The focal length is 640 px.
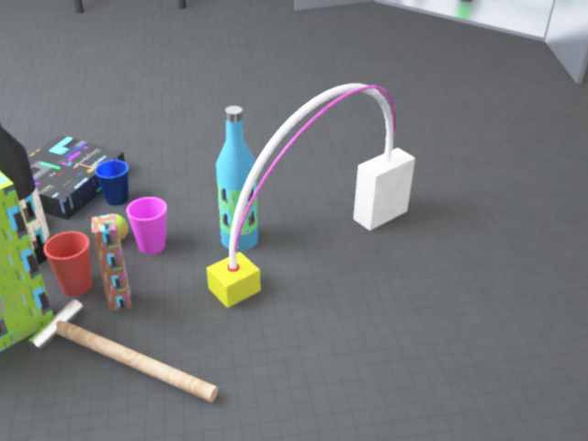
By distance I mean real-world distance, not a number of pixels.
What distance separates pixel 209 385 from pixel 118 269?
268 mm

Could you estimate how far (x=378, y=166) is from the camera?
1.309 metres

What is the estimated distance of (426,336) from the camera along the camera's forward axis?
44.53 inches

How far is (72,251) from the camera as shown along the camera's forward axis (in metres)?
1.206

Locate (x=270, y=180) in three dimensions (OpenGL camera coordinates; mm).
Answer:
(-56, 95, -1517)

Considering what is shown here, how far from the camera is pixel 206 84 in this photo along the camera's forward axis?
1.920 metres

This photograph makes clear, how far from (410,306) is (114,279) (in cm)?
54.0

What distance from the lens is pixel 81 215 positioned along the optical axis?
1.396m

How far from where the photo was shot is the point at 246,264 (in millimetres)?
1193

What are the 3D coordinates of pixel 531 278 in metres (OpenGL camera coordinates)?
(0.467, -0.115, -1.256)

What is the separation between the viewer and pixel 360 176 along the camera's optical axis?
1323mm

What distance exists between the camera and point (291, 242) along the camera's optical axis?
133.5cm

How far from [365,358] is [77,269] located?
538 mm

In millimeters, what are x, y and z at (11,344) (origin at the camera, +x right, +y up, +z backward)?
(-486, -212, -1098)

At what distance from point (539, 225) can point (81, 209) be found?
3.304 ft

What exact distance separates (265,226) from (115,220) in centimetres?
38.1

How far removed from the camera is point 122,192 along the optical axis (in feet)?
4.622

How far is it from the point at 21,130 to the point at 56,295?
673mm

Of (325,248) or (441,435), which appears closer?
(441,435)
